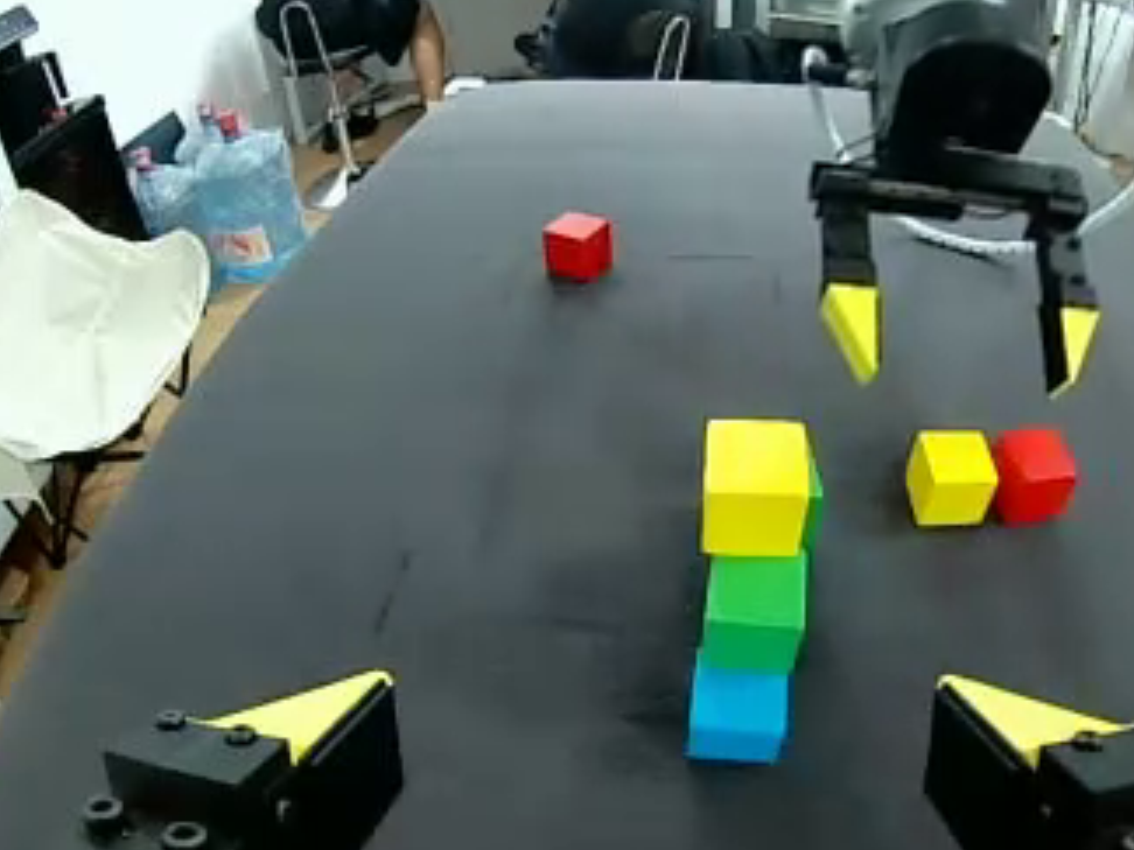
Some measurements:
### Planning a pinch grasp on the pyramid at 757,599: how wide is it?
3.1 cm

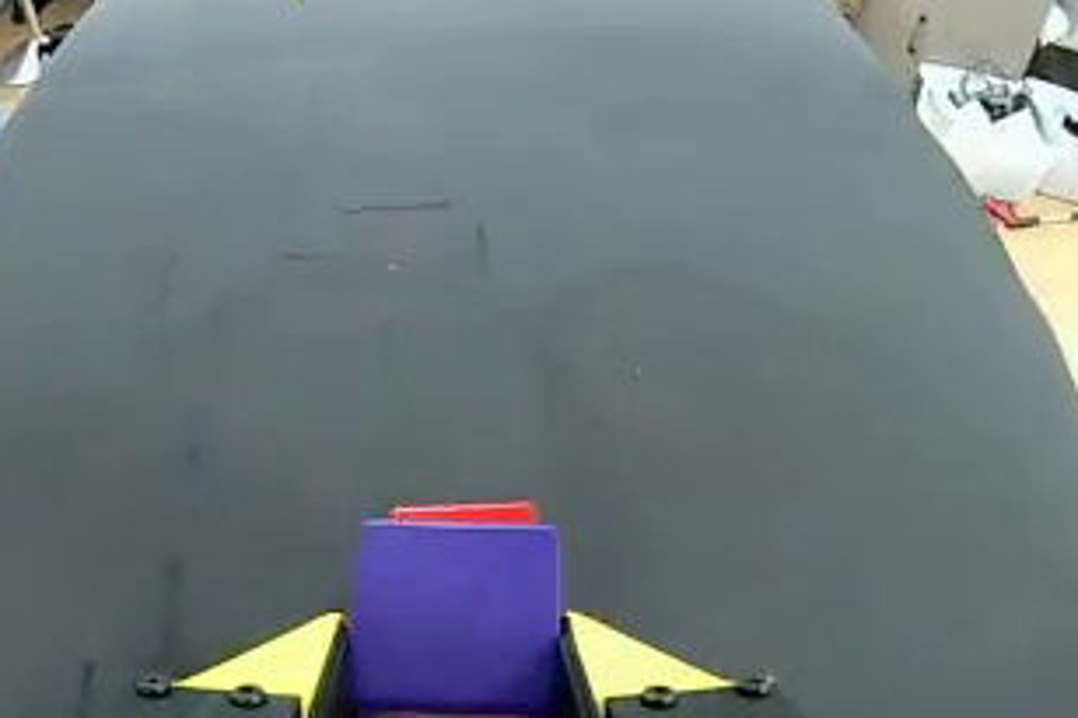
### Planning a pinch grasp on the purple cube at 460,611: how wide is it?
3.0 cm

